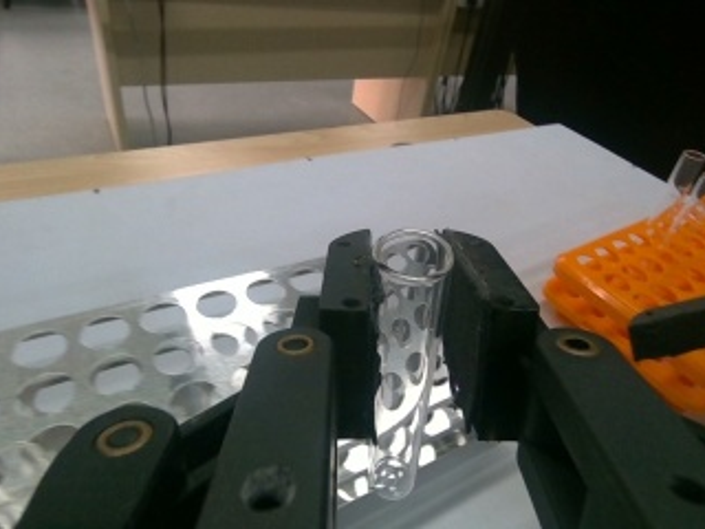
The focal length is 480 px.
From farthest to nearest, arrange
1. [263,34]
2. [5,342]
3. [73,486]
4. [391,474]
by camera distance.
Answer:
[263,34], [5,342], [391,474], [73,486]

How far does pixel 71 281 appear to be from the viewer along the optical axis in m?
0.318

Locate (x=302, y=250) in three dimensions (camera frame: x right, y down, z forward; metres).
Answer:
(-0.039, -0.011, 0.376)

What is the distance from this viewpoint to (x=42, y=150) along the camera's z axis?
171.6 cm

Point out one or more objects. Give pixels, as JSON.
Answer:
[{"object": "clear glass test tube", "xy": [408, 340]}]

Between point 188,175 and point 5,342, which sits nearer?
point 5,342

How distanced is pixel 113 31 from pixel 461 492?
150.4 cm

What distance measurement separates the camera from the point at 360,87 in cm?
225.5

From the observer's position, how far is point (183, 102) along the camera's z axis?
6.805 ft

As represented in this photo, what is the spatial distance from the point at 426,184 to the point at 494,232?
0.092 meters

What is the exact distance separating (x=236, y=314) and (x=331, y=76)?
1553 mm

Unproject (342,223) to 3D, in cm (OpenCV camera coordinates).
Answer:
(-0.8, -3.5, 41.2)

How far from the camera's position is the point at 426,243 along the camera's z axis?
0.100 metres

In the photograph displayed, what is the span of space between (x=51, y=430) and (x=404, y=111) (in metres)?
1.864

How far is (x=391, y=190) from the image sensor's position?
46.6 cm

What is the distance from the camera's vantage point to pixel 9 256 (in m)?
0.327

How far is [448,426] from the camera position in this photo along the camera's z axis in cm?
22.0

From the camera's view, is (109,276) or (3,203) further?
(3,203)
